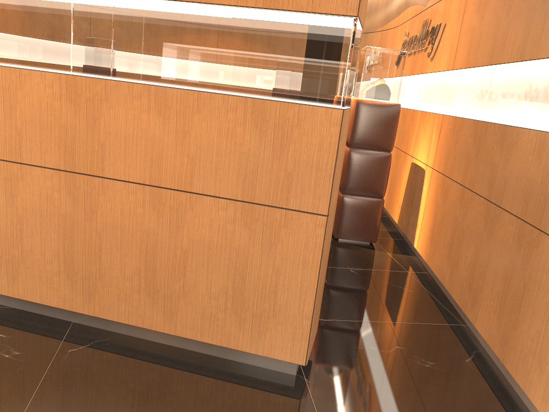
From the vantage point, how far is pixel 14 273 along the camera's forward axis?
283cm

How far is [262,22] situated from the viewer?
7.23ft

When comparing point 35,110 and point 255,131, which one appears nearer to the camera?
point 255,131

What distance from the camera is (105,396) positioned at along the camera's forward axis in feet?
7.41

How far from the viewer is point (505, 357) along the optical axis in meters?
2.76

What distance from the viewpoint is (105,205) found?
2590 mm

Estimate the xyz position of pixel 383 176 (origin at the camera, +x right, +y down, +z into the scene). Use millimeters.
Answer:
(1119, -305, 4876)

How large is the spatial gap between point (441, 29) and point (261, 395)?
401cm

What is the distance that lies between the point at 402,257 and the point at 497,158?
185cm

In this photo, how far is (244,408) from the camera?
90.3 inches

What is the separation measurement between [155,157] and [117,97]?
0.36 metres

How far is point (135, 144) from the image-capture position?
2.47 m

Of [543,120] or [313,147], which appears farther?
[543,120]

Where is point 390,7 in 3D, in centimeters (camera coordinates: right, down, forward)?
(183, -312, 748)

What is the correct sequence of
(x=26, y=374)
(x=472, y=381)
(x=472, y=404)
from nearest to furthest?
(x=26, y=374), (x=472, y=404), (x=472, y=381)

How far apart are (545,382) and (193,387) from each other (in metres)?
1.75

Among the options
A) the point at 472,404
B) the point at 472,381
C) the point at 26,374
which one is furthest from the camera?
the point at 472,381

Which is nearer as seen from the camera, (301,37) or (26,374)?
(301,37)

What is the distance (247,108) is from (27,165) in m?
1.32

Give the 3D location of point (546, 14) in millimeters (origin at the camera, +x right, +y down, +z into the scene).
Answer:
(1593, -1125, 2790)

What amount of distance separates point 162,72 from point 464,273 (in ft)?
8.37

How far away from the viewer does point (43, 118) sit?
8.41 feet

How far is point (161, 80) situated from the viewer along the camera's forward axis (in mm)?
2373
